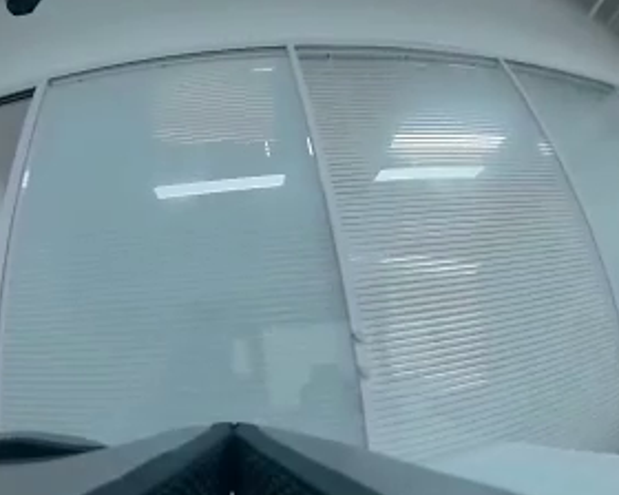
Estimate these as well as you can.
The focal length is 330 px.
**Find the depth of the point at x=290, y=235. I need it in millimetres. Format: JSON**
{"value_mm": 1015}

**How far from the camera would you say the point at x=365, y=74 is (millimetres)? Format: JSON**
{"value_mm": 1360}

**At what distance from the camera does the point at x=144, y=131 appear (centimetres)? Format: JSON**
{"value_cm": 107.9}

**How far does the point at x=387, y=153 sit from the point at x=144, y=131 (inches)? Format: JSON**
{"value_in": 34.7}

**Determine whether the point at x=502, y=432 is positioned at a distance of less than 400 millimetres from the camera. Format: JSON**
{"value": false}

